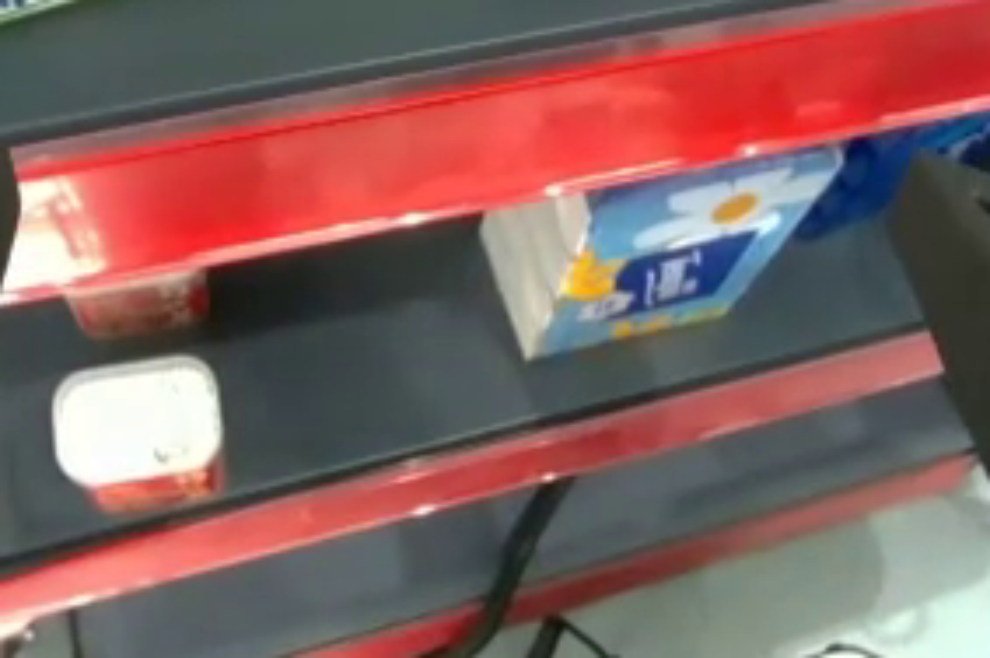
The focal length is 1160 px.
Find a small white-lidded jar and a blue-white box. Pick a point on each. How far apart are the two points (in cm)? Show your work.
Small white-lidded jar: at (141, 407), depth ≈ 61.1 cm
Blue-white box: at (624, 264), depth ≈ 60.9 cm
Gap across the image ≈ 26.5 cm
Depth gap = 61.1 − 60.9 = 0.2 cm
Distance = √(gap across the image² + depth gap²) = √(26.5² + 0.2²) = 26.5 cm
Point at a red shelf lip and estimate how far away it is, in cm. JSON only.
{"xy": [257, 180], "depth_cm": 30.7}
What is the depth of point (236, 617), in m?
1.026
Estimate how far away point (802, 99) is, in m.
0.341
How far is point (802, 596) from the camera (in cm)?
119.8
